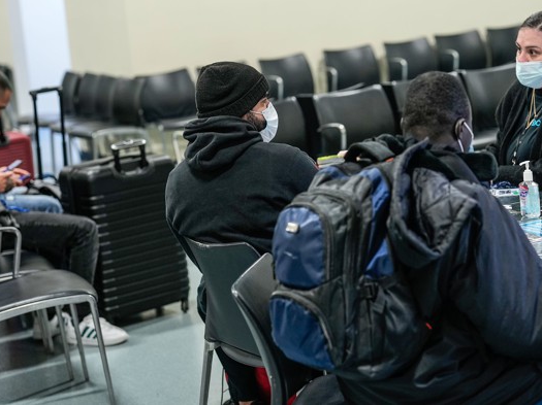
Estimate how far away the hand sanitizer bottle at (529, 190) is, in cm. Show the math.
Opposite edges: (527, 161), (531, 219)
Real size ≈ 17.0 cm
Size in pixels = √((531 - 527)² + (219 - 161)²) = 58 px
Focal length ≈ 1010 px
Distance = focal length × real size / size in pixels = 1010 × 17.0 / 58 = 296.0 cm
